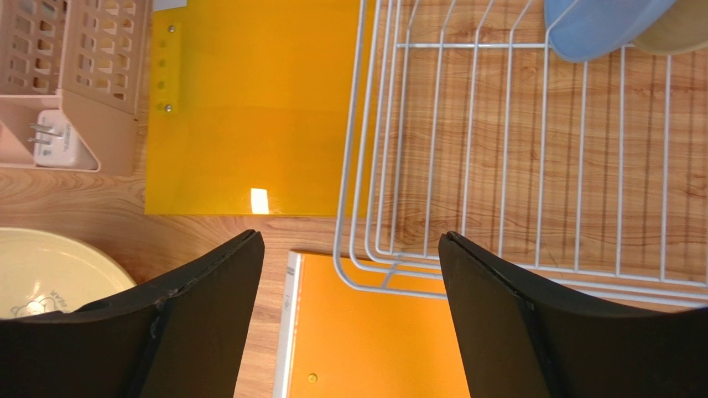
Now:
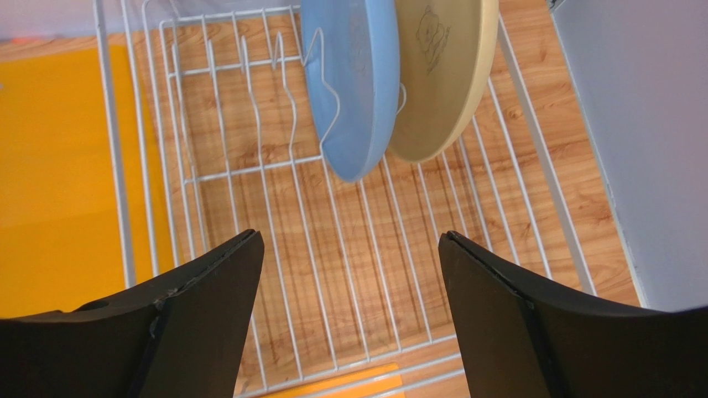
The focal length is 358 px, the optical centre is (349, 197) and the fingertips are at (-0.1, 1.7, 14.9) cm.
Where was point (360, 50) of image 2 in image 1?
out of view
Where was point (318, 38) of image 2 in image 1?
out of view
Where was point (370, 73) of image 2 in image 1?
out of view
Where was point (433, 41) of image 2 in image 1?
out of view
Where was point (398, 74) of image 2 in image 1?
out of view
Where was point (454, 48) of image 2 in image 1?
out of view
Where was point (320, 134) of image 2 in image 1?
[548, 22]
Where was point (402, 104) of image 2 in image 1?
out of view
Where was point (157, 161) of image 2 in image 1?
[371, 27]
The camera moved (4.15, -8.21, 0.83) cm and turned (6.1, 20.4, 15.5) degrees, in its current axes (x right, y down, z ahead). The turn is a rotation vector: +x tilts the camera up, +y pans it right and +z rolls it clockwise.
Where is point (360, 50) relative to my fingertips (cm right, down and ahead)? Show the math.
In image 1: out of view, so can't triangulate
Depth ≈ 20.0 cm
Right of the camera = (x − centre x) × depth / focal length = (360 − 349) × 20.0 / 358 = 0.6 cm
Down from the camera = (y − centre y) × depth / focal length = (50 − 197) × 20.0 / 358 = -8.2 cm
From the fingertips = (right, down, depth) − fingertips = (0.6, -8.2, 20.0) − (-0.1, 1.7, 14.9) = (0.7, -9.9, 5.1) cm
Between the fingers? no
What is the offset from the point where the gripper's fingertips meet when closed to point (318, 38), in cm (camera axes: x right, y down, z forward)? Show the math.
In image 1: out of view, so can't triangulate
Depth ≈ 32.0 cm
Right of the camera = (x − centre x) × depth / focal length = (318 − 349) × 32.0 / 358 = -2.8 cm
Down from the camera = (y − centre y) × depth / focal length = (38 − 197) × 32.0 / 358 = -14.2 cm
From the fingertips = (right, down, depth) − fingertips = (-2.8, -14.2, 32.0) − (-0.1, 1.7, 14.9) = (-2.7, -15.9, 17.1) cm
Between the fingers? no
